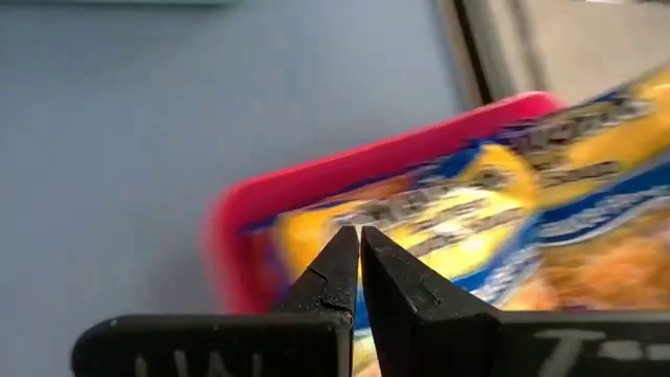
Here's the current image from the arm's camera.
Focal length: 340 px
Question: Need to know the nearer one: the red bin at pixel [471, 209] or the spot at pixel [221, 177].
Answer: the red bin at pixel [471, 209]

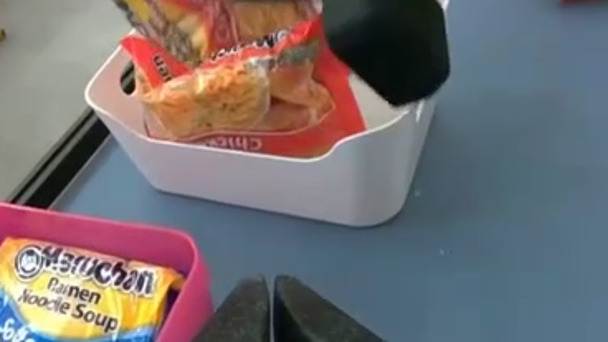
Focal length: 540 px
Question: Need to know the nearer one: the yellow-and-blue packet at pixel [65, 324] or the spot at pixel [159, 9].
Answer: the yellow-and-blue packet at pixel [65, 324]

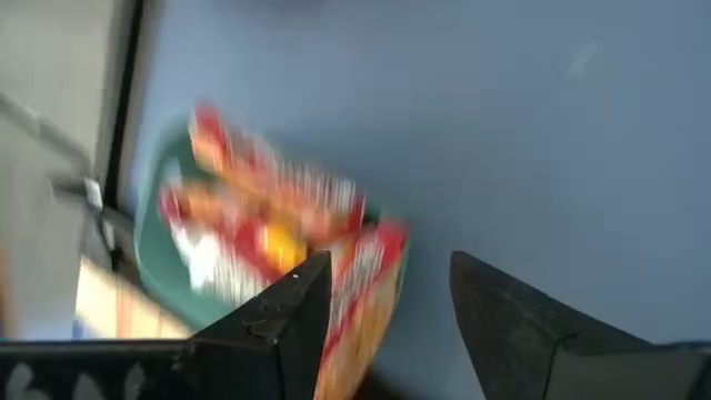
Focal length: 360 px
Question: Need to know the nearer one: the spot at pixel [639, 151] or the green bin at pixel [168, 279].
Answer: the spot at pixel [639, 151]

